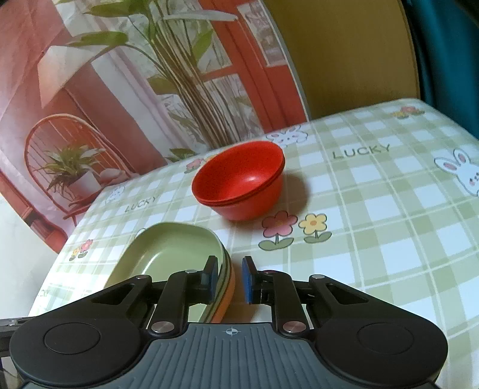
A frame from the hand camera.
Determine whether the red bowls @ (239, 182) is narrower than 0.05 m. -> No.
Where along the depth axis is the red bowls @ (239, 182), counting from the camera in m? Digits only. -> 0.31
